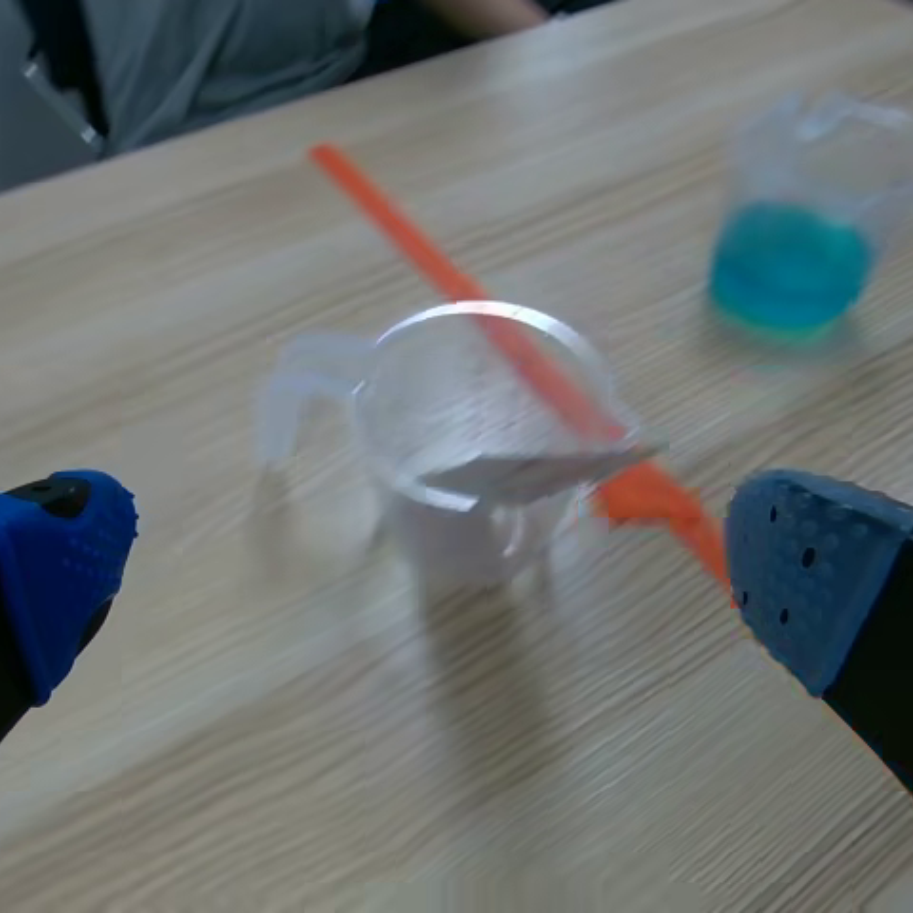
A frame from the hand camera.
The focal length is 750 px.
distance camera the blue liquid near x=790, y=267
37.1 centimetres
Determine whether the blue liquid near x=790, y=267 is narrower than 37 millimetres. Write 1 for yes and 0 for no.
0
